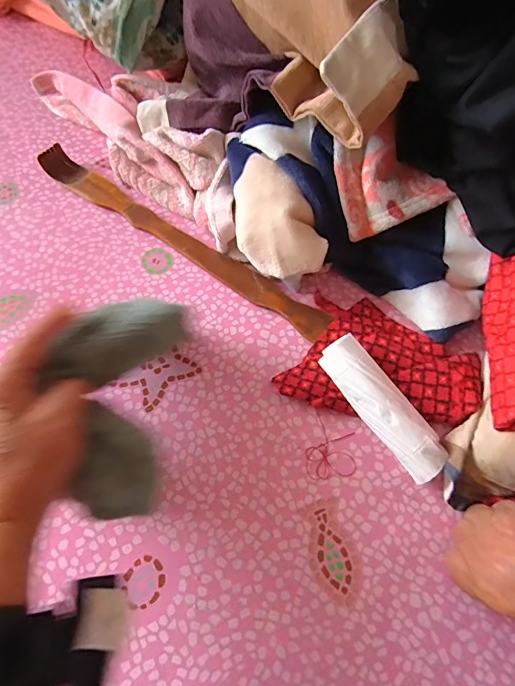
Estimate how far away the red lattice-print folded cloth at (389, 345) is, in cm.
37.9
